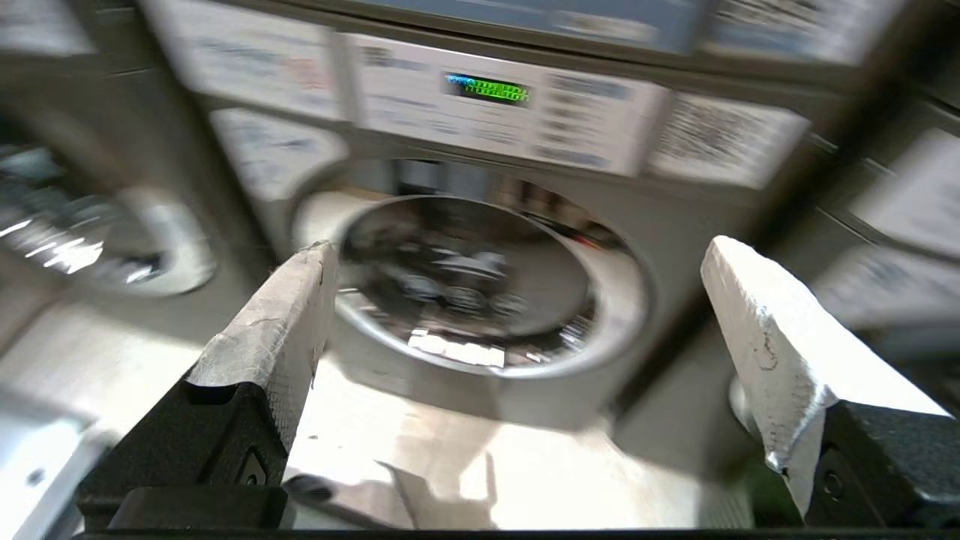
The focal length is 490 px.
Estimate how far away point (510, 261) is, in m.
0.665
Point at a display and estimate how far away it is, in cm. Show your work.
Pixel: (495, 91)
Opposite edges: (446, 82), (529, 97)
Size in pixels = √((529 - 446)² + (97 - 82)²) = 84 px
Physical size ≈ 7.4 cm
Distance from the camera = focal length · physical size / size in pixels = 490 · 7.4 / 84 = 43.2 cm
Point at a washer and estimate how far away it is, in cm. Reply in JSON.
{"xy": [625, 154], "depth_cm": 46.1}
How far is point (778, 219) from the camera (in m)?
0.536
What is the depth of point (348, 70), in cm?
44.5
